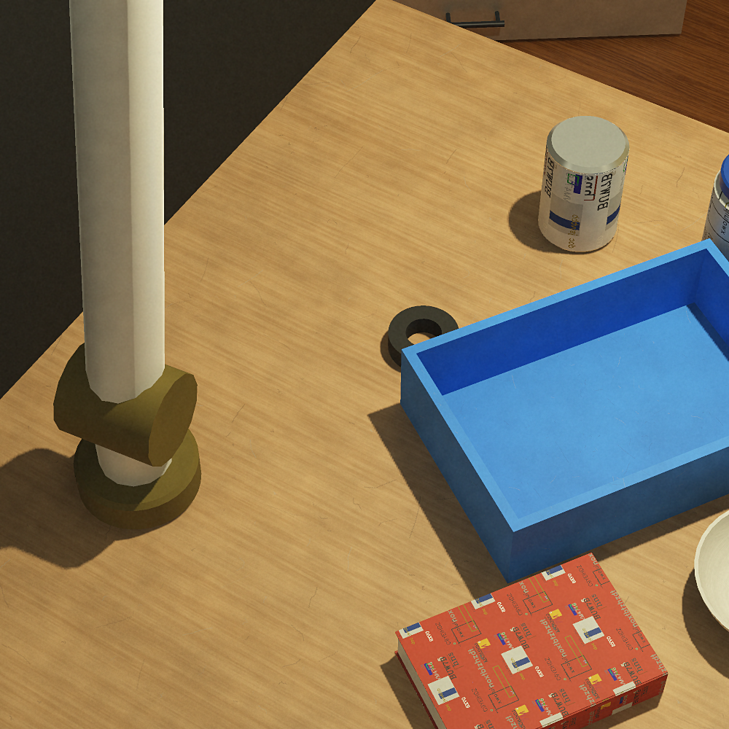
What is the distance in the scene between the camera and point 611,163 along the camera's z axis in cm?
154.2

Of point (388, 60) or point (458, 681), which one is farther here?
point (388, 60)

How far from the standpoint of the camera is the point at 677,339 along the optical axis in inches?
61.17

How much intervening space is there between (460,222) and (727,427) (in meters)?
0.33

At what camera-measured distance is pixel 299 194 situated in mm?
1672

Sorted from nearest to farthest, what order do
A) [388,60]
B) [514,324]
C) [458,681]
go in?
[458,681] → [514,324] → [388,60]

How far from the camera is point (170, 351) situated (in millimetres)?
1551

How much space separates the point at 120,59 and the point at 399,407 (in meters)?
0.48

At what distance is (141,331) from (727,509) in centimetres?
51.0

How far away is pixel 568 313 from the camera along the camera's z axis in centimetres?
150.7

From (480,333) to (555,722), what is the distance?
0.35 meters

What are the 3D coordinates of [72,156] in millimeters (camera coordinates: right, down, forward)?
(-244, -174, 1455)

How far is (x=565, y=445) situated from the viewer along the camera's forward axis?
1.48 metres

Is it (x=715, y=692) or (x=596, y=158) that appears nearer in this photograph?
(x=715, y=692)

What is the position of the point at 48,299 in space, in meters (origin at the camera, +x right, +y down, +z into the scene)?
(-0.275, -0.056, 1.518)

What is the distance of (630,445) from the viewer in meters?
1.48

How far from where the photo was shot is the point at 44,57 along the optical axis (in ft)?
4.46
